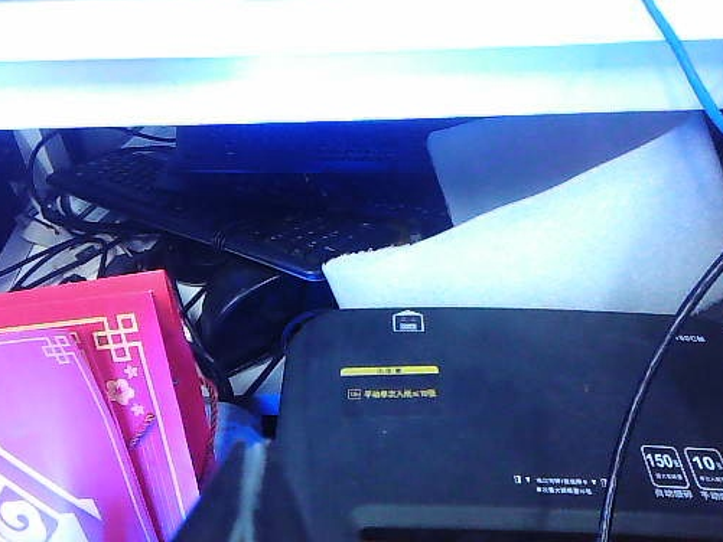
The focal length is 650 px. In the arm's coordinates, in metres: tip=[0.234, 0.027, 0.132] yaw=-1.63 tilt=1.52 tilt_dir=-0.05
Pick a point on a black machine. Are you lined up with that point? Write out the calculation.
Black machine: at (436, 423)
Going straight down, the gripper lands: below the image
Gap right in the image ≈ 0.064 m
Gap up in the image ≈ 0.196 m
Image right, in the arm's axes = (cos(yaw), sin(yaw)) = (cos(-1.63), sin(-1.63)) = (-0.059, -0.998)
Image up, in the arm's axes = (-sin(yaw), cos(yaw)) = (0.998, -0.059)
Move = gap right × image right + gap up × image up = 0.064 × (-0.059, -0.998) + 0.196 × (0.998, -0.059) = (0.192, -0.075) m
New position = tip + move = (0.234, 0.027) + (0.192, -0.075) = (0.426, -0.048) m
Distance to move = √(0.192² + (-0.075)²) = 0.206 m
Lined up (within 0.02 m)? 0.206 ≥ 0.02, so no
